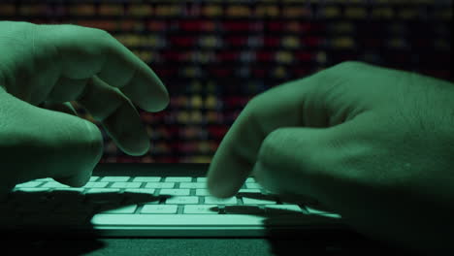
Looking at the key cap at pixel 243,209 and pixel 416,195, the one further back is the key cap at pixel 243,209.
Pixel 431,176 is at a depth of 22 centimeters.
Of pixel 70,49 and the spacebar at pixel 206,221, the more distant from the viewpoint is pixel 70,49.
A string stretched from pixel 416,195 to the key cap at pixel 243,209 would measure 8 centimeters.
